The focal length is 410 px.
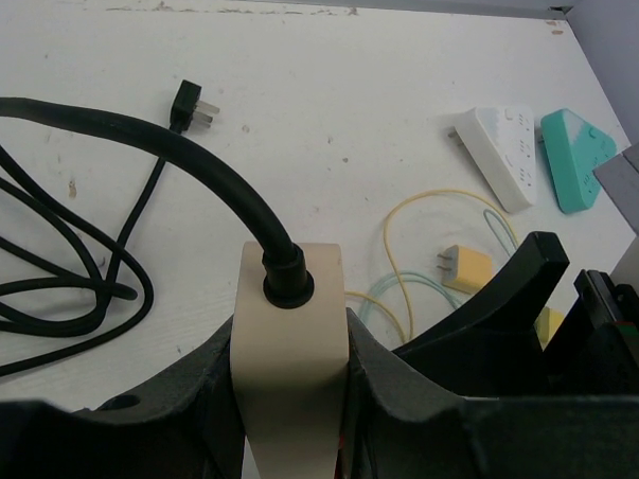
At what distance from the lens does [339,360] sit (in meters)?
0.10

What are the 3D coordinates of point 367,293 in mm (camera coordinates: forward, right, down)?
(397, 46, 51)

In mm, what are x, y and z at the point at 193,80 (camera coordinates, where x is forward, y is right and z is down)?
(401, -122, -155)

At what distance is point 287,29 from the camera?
18.37 inches

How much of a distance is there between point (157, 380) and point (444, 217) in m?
0.42

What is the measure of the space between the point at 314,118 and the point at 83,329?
29.3cm

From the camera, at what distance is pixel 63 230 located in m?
0.30

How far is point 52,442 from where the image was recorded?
38mm

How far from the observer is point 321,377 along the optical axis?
0.341 feet

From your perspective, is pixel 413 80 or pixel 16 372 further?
pixel 413 80

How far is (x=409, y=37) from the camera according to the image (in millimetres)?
540

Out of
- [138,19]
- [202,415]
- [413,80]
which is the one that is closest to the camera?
[202,415]

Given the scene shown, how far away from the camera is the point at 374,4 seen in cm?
55.3

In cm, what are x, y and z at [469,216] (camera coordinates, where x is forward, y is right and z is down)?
(47.8, 17.5, -2.6)

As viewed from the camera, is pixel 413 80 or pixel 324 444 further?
pixel 413 80

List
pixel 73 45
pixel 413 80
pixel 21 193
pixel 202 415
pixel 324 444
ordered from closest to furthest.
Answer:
pixel 202 415
pixel 324 444
pixel 21 193
pixel 73 45
pixel 413 80

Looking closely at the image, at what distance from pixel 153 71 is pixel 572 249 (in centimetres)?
53.2

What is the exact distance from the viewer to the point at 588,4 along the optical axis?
0.73 m

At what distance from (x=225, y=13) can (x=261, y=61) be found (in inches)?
2.64

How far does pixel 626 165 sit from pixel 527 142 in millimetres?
438

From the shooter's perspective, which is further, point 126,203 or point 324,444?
point 126,203

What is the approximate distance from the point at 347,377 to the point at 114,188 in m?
0.30

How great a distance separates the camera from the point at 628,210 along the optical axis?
0.11 m
